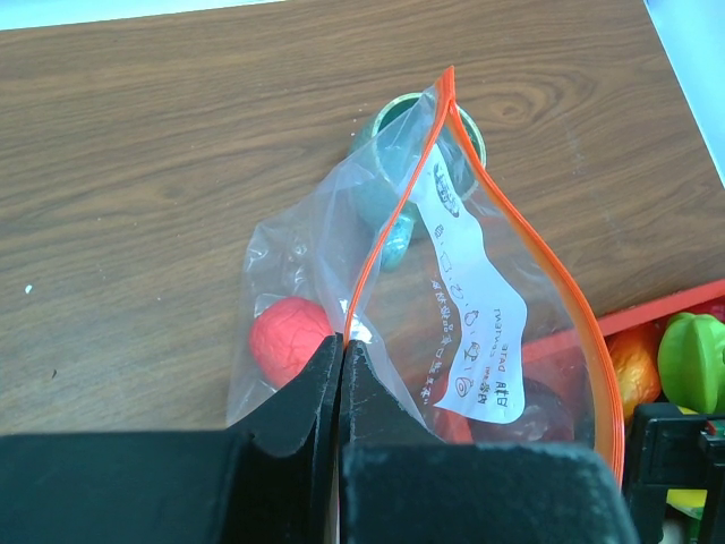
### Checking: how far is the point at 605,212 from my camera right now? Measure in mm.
471 mm

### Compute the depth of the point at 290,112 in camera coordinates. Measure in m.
0.39 m

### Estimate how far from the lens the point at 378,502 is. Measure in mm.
31 mm

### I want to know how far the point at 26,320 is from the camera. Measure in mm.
312 mm

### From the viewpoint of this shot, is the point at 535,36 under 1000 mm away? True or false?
True

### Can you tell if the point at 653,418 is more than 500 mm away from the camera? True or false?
False

